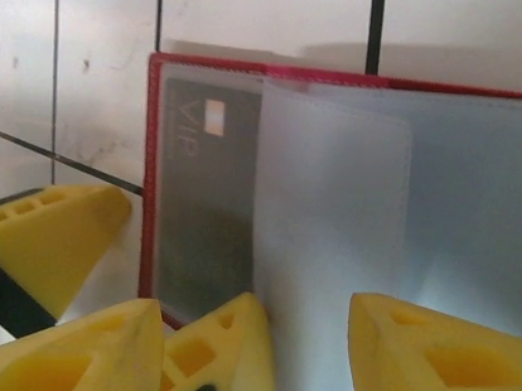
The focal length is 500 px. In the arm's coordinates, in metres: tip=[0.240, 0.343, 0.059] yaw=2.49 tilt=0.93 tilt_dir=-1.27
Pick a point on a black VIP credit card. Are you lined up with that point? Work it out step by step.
Black VIP credit card: at (208, 158)
Spot straight below the gripper: (376, 281)
Offset right in the image ≈ -0.063 m
Offset up in the image ≈ 0.030 m
Image right, in the arm's axes = (cos(yaw), sin(yaw)) = (cos(2.49), sin(2.49)) = (-0.795, 0.606)
Image up, in the arm's axes = (-sin(yaw), cos(yaw)) = (-0.606, -0.795)
Move = offset right × image right + offset up × image up = -0.063 × (-0.795, 0.606) + 0.030 × (-0.606, -0.795) = (0.032, -0.062) m
Goal = tip + move = (0.240, 0.343) + (0.032, -0.062) = (0.272, 0.281) m
Length of the move = √(0.032² + (-0.062)²) = 0.070 m
Lined up (within 0.02 m)? 0.070 ≥ 0.02, so no
